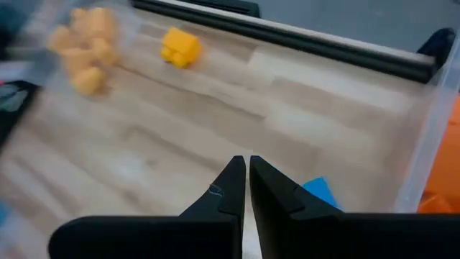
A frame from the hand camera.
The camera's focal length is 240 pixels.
Input: Sweeping your eyes right to left across the picture, which one do you see second, the yellow plastic block at (88, 80) or the small orange block at (181, 50)?
Output: the yellow plastic block
Input: Suppose the yellow plastic block at (88, 80) is centered in the frame; which way should the camera turn to center the small orange block at (181, 50) instead, right or left?
Output: right
